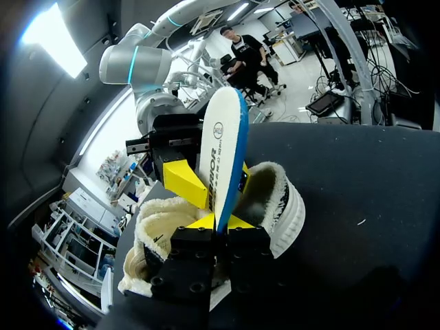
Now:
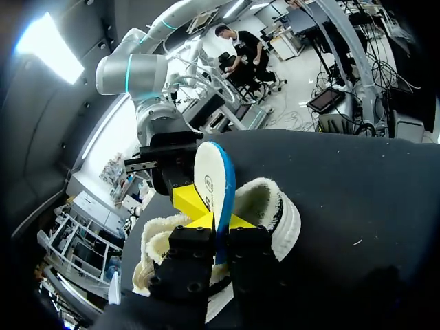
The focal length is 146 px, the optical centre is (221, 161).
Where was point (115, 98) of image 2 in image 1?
[116, 96]
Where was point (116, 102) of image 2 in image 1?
[116, 100]
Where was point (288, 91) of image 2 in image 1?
[287, 95]
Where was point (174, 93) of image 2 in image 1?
[175, 90]
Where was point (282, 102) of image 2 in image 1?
[281, 105]
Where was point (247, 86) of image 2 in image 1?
[248, 89]
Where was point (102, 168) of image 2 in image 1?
[99, 165]
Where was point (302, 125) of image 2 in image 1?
hidden
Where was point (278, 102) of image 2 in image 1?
[277, 106]
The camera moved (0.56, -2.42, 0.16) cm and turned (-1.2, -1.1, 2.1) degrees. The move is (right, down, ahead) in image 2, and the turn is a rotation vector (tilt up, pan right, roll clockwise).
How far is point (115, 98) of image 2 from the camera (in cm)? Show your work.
Match in image 1: (116, 96)
Lens distortion: too large to triangulate
Depth ≈ 325.0 cm
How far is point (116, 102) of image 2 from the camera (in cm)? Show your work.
Match in image 1: (116, 100)
Lens distortion: too large to triangulate
Depth ≈ 330.5 cm
